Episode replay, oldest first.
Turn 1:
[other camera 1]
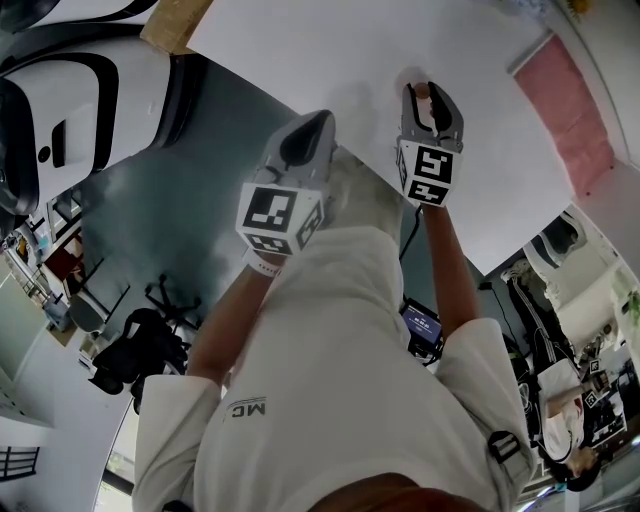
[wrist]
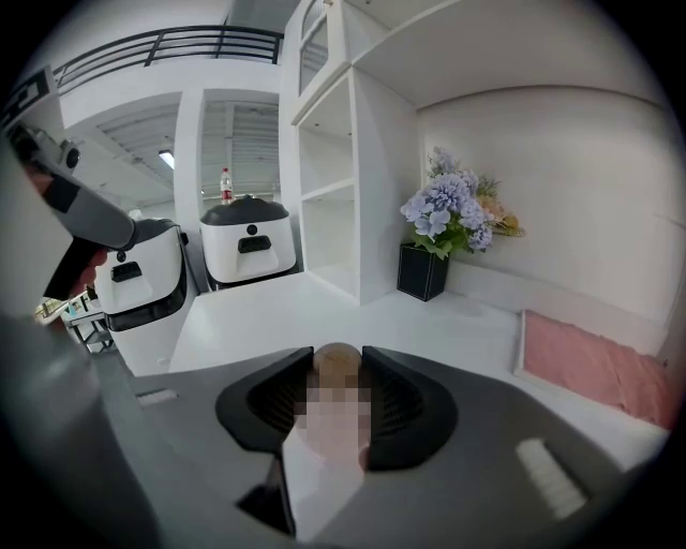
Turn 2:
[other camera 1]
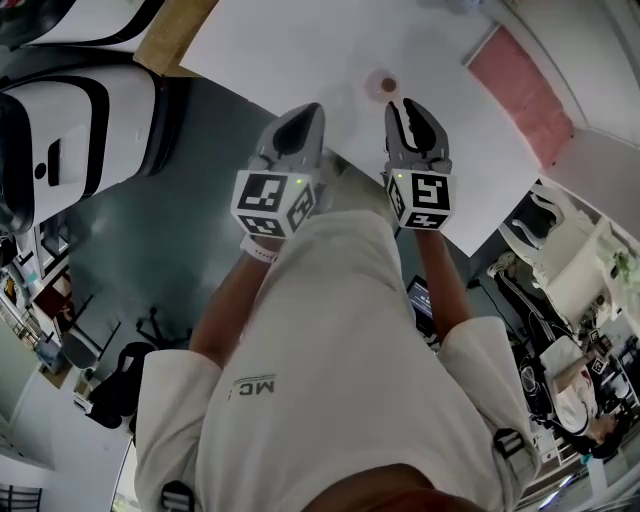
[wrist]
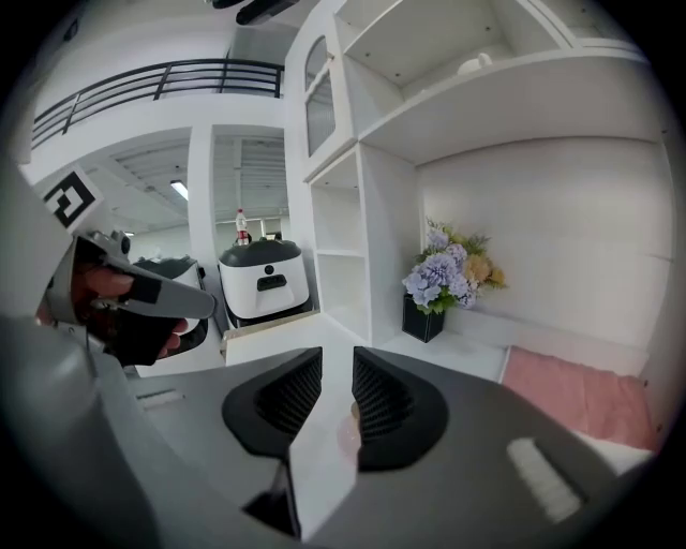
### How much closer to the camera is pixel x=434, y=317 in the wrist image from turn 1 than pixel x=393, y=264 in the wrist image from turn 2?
0.123 m

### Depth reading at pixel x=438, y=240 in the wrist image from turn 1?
0.241 m

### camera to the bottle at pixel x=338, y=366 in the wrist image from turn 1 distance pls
0.091 m

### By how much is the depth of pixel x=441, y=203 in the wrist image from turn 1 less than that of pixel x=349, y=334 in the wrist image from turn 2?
0.278 m

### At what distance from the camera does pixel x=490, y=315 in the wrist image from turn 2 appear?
0.334 m

